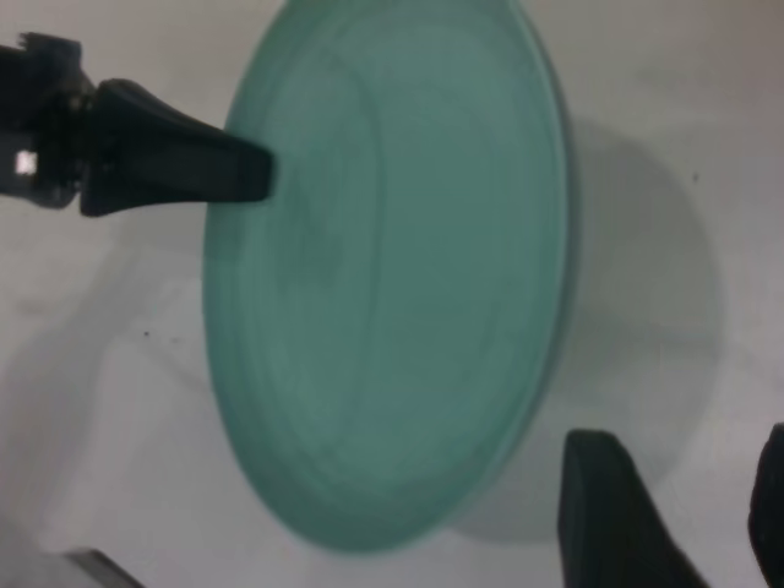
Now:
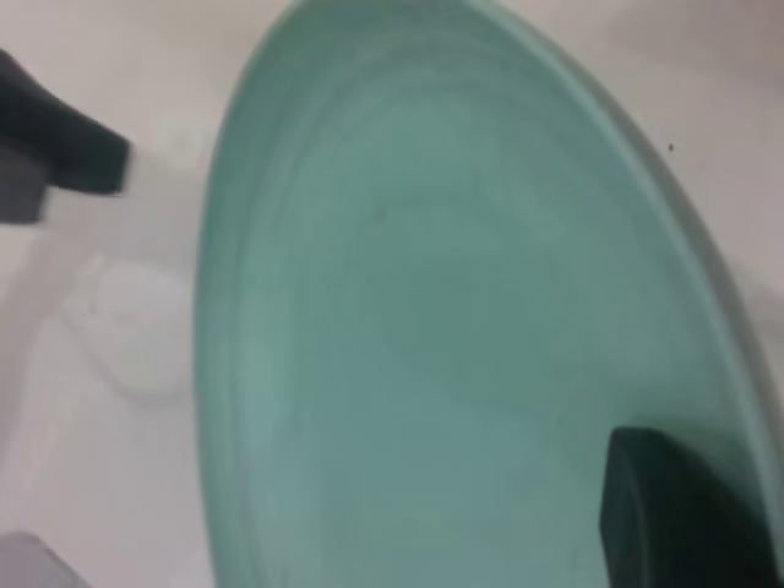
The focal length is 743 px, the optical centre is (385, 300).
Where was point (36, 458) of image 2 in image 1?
[90, 474]
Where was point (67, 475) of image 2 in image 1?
[123, 490]
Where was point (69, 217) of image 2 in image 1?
[116, 245]
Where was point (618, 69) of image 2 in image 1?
[643, 102]
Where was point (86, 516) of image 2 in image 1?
[142, 528]
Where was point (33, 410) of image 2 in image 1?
[86, 429]
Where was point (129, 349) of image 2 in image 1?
[180, 369]
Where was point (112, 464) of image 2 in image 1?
[166, 478]
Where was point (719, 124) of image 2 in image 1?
[741, 152]
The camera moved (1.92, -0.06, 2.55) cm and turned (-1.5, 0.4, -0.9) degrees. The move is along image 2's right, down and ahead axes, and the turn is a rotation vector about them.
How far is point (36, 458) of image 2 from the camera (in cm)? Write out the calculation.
Match in image 1: (90, 474)
Lens distortion: small
Corrected for the turn = (90, 474) rotated by (1.5, -0.4, 0.9) degrees = (83, 449)
Shift in x = 83 - 36 = 47 px
Pixels from centre = 83 - 385 = -302 px
Depth = (focal length * move right - pixels from centre * move ahead) / shift = (743 * 1.92 - (-302) * 2.55) / 47 = (1426.56 - (-770.1)) / 47 = 2196.66 / 47 = 46.7 cm
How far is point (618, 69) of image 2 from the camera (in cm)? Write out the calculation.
Match in image 1: (643, 102)
Lens distortion: small
Corrected for the turn = (643, 102) rotated by (1.5, -0.4, 0.9) degrees = (642, 86)
Shift in x = 642 - 618 = 24 px
Pixels from centre = 642 - 385 = 257 px
Depth = (focal length * move right - pixels from centre * move ahead) / shift = (743 * 1.92 - 257 * 2.55) / 24 = (1426.56 - 655.35) / 24 = 771.21 / 24 = 32.1 cm
